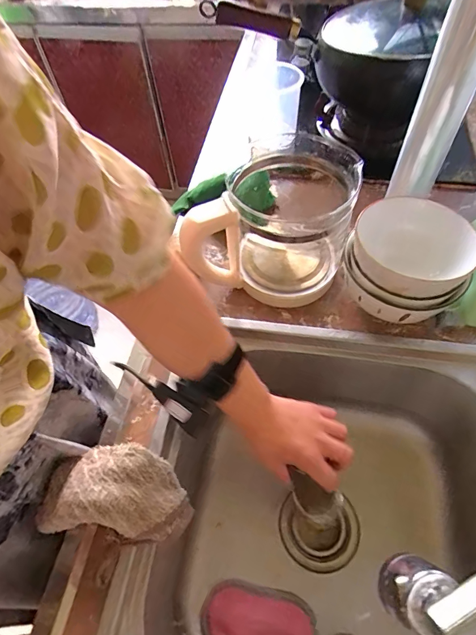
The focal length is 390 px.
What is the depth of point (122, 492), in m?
0.375
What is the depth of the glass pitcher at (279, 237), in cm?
51.5
